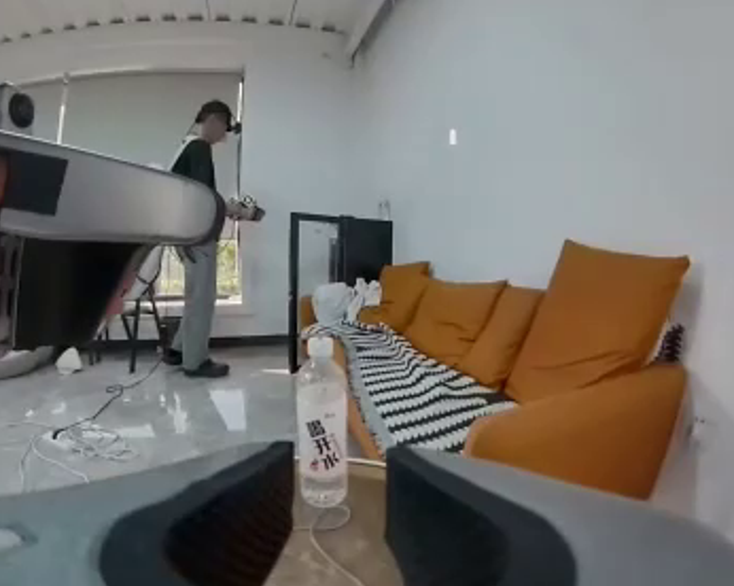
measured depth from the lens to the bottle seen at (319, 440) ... 15.2 inches
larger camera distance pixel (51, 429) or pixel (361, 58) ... Pixel (361, 58)
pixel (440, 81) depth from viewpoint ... 66.0 inches
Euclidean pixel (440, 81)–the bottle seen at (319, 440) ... 78.6 inches
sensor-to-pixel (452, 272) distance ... 67.2 inches
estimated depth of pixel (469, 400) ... 36.6 inches
